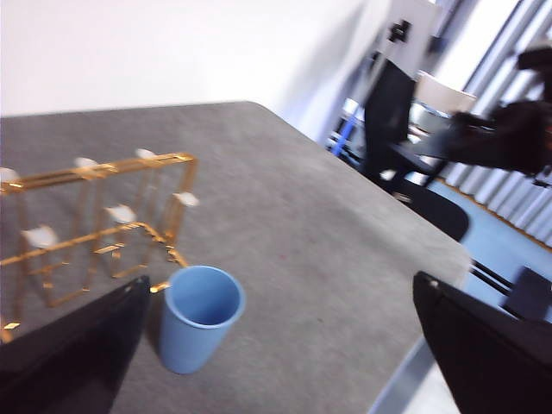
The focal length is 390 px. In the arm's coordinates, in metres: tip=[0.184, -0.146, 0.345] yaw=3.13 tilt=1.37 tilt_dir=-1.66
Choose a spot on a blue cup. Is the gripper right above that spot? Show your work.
Blue cup: pixel (203, 297)
Going straight down, the gripper lands: below the image
Offset right in the image ≈ -0.008 m
Offset up in the image ≈ 0.237 m
Image right, in the arm's axes = (cos(yaw), sin(yaw)) = (cos(3.13), sin(3.13)) = (-1.000, 0.012)
Image up, in the arm's axes = (-sin(yaw), cos(yaw)) = (-0.012, -1.000)
Move = offset right × image right + offset up × image up = -0.008 × (-1.000, 0.012) + 0.237 × (-0.012, -1.000) = (0.005, -0.237) m
Goal = tip + move = (0.184, -0.146) + (0.005, -0.237) = (0.189, -0.383) m
Distance to move = √(0.005² + (-0.237)²) = 0.237 m
Lined up (within 0.02 m)? 0.237 ≥ 0.02, so no
